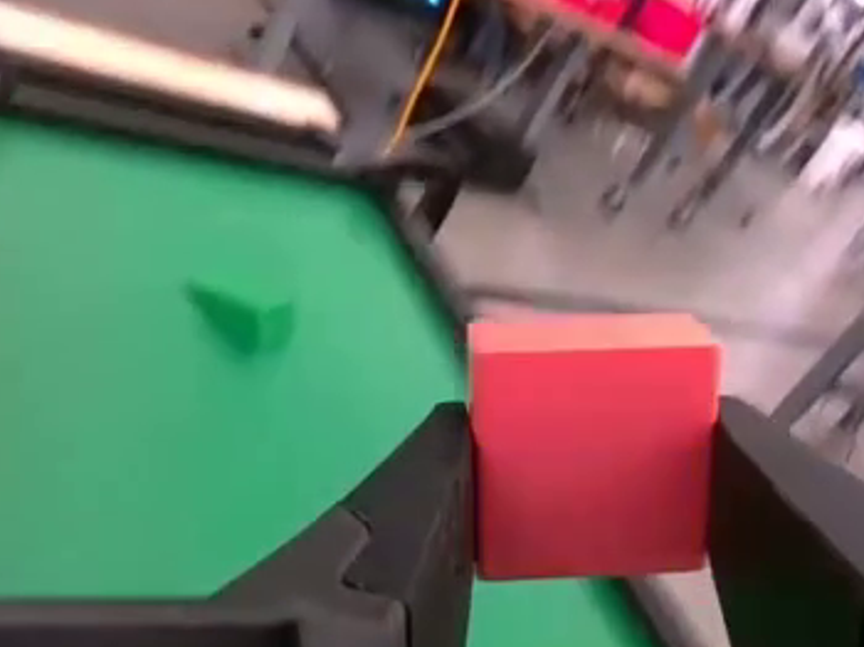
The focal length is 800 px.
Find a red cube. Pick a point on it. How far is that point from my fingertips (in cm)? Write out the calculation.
Where the fingertips would meet: at (572, 432), depth ~ 10.9 cm
Red cube: at (596, 443), depth ~ 9.6 cm
Forward = object depth - fingertip depth = 9.6 - 10.9 = -1.3 cm
Right of the fingertips ~ 0.2 cm
Down from the fingertips ~ -0.1 cm
Straight-line distance = sqrt(forward**2 + right**2 + down**2) = sqrt((-1.3)**2 + 0.2**2 + (-0.1)**2) = 1.3 cm
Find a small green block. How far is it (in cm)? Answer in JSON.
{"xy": [240, 312], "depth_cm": 44.2}
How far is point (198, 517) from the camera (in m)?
0.345
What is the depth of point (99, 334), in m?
0.395
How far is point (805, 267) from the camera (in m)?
4.491
